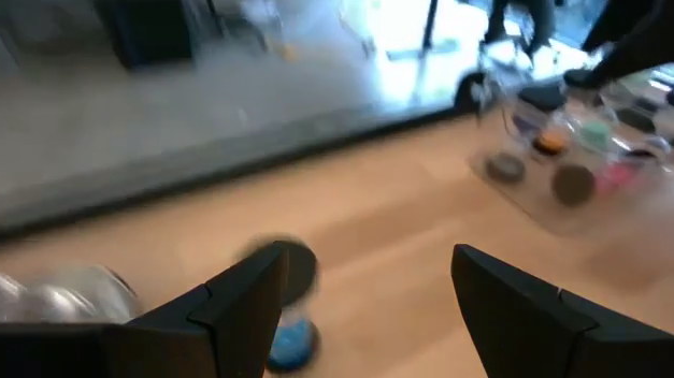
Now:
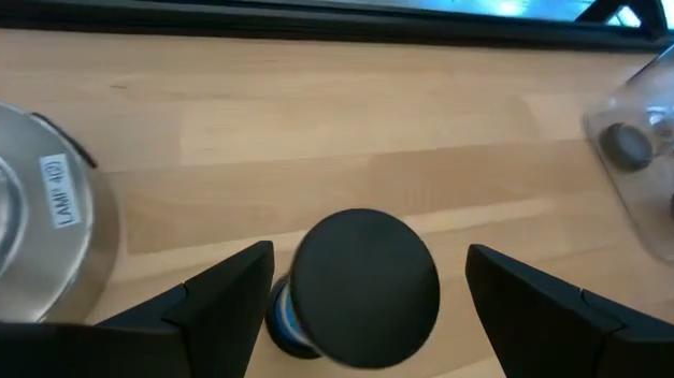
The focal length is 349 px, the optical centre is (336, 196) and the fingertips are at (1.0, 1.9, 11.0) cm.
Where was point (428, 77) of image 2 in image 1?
[344, 171]
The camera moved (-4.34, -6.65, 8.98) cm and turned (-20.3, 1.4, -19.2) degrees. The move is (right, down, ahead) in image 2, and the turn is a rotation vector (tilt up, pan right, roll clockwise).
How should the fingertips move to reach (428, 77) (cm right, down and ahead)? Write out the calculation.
Same point in image 1: (344, 171)
Lens distortion: small
With the camera's turn undone = (344, 171) rotated by (20.3, -1.4, 19.2) degrees = (366, 43)
Disparity in x = 366 − 428 = -62 px
Pixels from centre = 366 − 336 = 30 px
Depth = (focal length × move right − pixels from centre × move ahead) / disparity = (349 × (-4.34) − 30 × 8.98) / (-62) = (-1514.66 − 269.4) / (-62) = -1784.06 / (-62) = 28.8 cm
Right of the camera = (x − centre x) × depth / focal length = (428 − 336) × 28.8 / 349 = 7.6 cm
Down from the camera = (y − centre y) × depth / focal length = (77 − 196) × 28.8 / 349 = -9.8 cm
From the fingertips = (right, down, depth) − fingertips = (7.6, -9.8, 28.8) − (1.0, 1.9, 11.0) = (6.6, -11.7, 17.8) cm
If I closed now, would that point be between the fingertips? no
